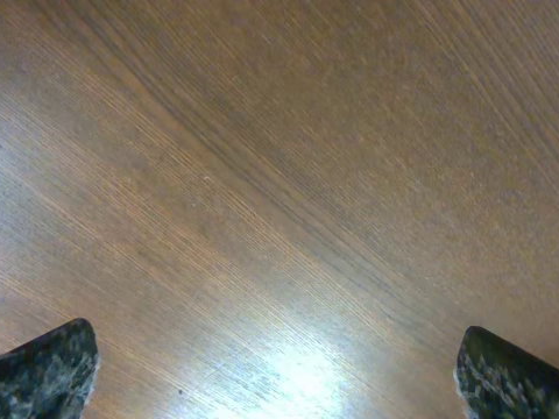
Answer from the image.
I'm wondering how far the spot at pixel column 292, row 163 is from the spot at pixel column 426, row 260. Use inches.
Roughly 5.5 inches in a straight line.
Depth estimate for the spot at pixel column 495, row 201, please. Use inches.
Approximately 11.8 inches.
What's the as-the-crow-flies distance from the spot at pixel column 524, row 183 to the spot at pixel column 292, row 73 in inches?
About 8.0 inches.
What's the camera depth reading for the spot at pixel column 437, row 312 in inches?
It's about 12.8 inches away.
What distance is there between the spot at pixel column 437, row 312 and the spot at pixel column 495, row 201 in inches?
That's roughly 4.2 inches.
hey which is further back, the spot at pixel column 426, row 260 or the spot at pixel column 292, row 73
The spot at pixel column 426, row 260, it's more distant.
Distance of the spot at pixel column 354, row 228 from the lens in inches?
Its depth is about 11.7 inches.
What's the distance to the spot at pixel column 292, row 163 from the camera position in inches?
Close to 11.0 inches.
